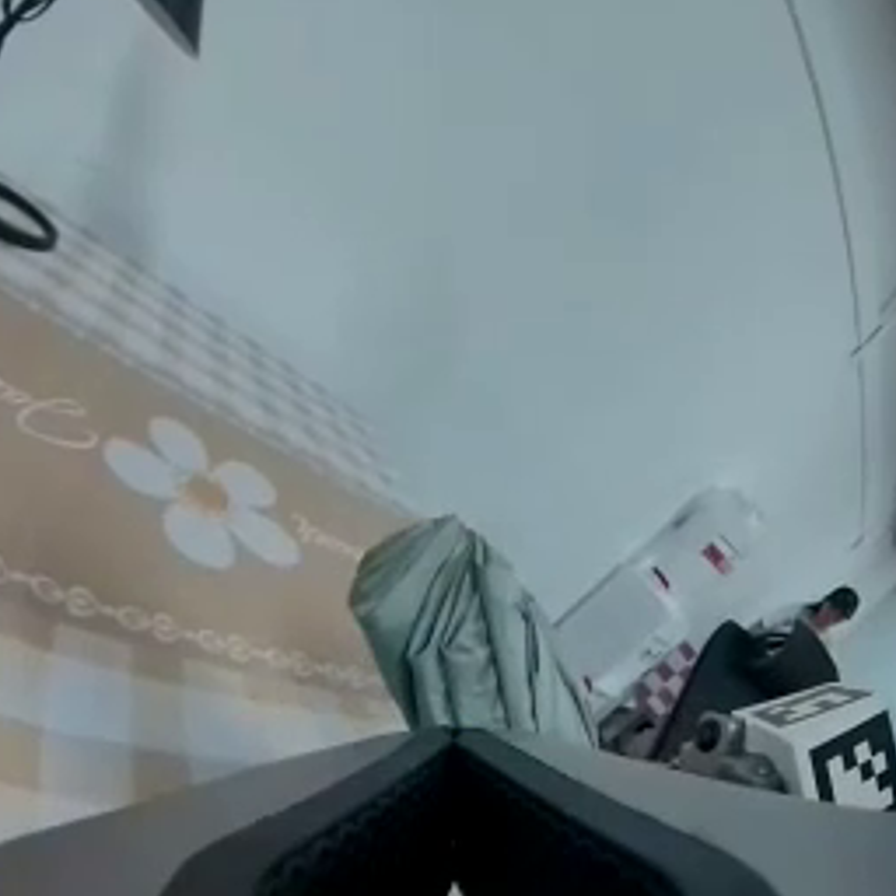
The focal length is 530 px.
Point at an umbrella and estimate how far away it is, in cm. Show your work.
Position in the image: (453, 628)
Edge pixels: (391, 688), (541, 613)
Span in pixels = √((541 - 391)² + (688 - 613)²) = 168 px
True span ≈ 6.7 cm
Distance from the camera = focal length × true span / span in pixels = 530 × 6.7 / 168 = 21.1 cm
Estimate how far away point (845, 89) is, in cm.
107.7
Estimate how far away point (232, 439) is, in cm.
52.6
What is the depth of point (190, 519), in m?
0.377
